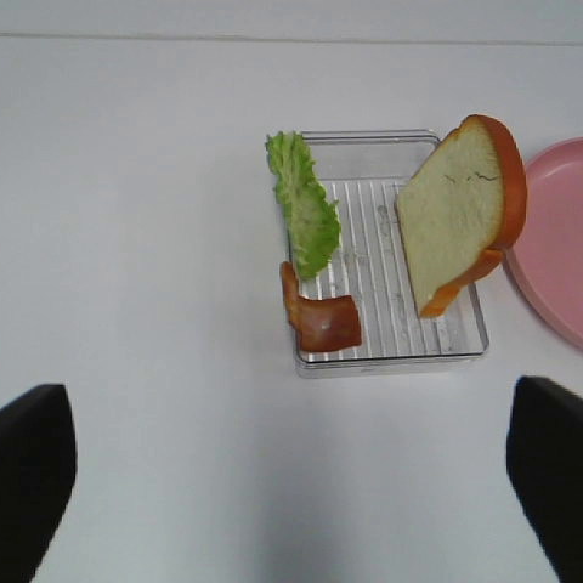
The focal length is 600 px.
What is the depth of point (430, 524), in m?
0.401
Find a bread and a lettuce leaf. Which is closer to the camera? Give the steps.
Bread: pixel (460, 207), depth: about 40.9 cm
Lettuce leaf: pixel (310, 215), depth: about 48.1 cm
Depths: 40.9 < 48.1
Closer: bread
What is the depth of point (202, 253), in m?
0.477
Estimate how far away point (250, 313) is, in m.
0.457
